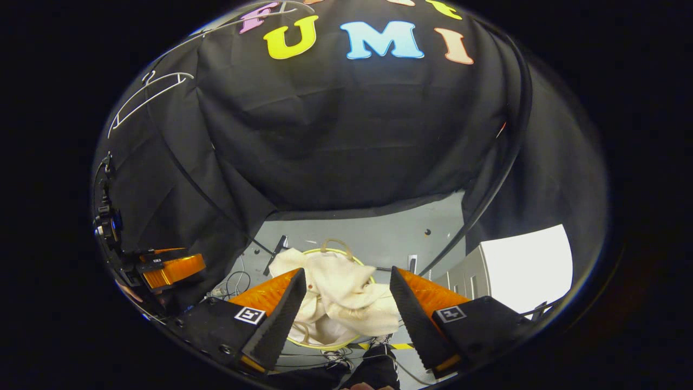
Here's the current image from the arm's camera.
The scene depth at the point at [452, 217] is 112.9 cm.
Between the point at [219, 117] and the grey floor at [379, 233], the lens is nearest to the point at [219, 117].
The scene depth at the point at [468, 280] is 38.6 cm.
Between the point at [229, 118] and the point at [422, 168], the one that lies farther from the camera is the point at [422, 168].
Measured in 3D, the distance from the point at [311, 186] to the grey floor at [379, 233] is 60.9 cm.
Of the point at [342, 87] and the point at [311, 186], the camera is closer to the point at [342, 87].
A string stretched from the point at [452, 217] to the point at [342, 87] would measure 120.1 cm.
distance from the point at [468, 280] to the point at [219, 117] is roughly 138.9 cm
